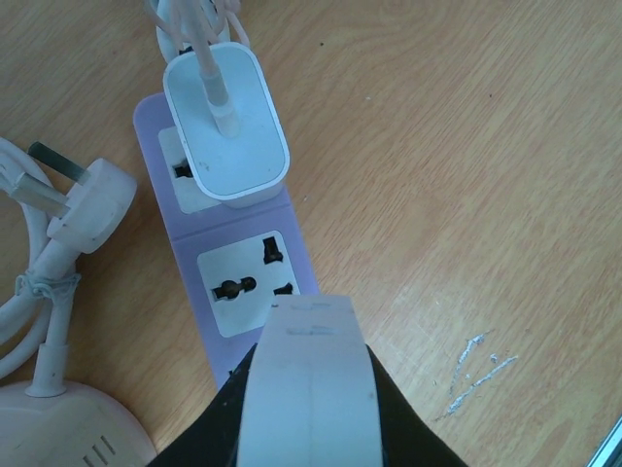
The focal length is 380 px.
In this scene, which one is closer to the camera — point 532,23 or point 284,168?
point 284,168

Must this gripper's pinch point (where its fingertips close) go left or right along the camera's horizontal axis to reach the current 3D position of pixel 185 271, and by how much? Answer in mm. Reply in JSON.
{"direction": "left", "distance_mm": 47}

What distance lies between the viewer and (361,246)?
182mm

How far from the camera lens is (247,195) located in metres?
0.106

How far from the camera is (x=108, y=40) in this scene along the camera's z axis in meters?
0.172

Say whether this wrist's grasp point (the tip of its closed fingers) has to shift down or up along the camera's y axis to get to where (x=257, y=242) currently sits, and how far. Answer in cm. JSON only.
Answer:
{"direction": "up", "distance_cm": 2.9}

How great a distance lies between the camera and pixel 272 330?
0.074 metres

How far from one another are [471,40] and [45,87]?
0.205m

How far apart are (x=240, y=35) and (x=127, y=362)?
158mm

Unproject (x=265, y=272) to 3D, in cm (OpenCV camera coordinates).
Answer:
(-1.6, 1.6, 14.7)

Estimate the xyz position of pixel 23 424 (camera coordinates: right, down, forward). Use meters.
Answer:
(-0.098, 0.067, 0.130)

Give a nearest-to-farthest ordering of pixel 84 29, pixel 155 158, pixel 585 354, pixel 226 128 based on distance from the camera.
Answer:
pixel 226 128, pixel 155 158, pixel 84 29, pixel 585 354

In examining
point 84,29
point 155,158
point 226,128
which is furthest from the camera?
point 84,29

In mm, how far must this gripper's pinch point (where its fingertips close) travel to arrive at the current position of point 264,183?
50

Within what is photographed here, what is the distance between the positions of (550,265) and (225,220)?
0.163 m

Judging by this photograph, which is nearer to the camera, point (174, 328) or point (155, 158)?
point (155, 158)

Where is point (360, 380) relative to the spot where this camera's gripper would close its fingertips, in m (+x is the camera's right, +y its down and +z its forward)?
(0.007, -0.011, -0.037)

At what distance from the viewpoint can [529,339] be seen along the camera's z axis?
19.0 centimetres

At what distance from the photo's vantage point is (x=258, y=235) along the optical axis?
14.7cm

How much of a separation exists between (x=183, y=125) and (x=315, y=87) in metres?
0.095

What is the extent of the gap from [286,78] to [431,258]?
111mm

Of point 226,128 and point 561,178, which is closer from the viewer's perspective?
point 226,128

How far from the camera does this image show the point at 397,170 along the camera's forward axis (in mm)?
185

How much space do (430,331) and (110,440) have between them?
0.142m

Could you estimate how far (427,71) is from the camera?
0.617 ft

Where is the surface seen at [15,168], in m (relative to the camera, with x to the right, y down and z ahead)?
(-0.120, -0.025, 0.154)

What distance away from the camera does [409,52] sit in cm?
18.7
